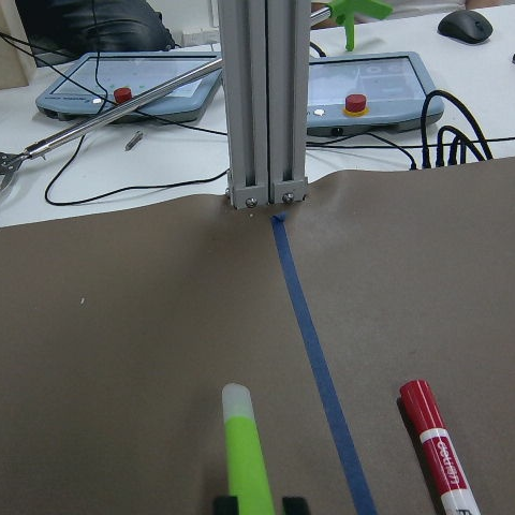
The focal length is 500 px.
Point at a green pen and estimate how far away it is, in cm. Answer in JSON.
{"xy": [249, 485], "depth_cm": 18.1}
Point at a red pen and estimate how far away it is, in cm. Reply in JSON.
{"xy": [444, 469], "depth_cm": 25.5}
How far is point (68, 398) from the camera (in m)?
0.319
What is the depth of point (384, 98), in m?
0.735
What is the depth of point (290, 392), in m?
0.308
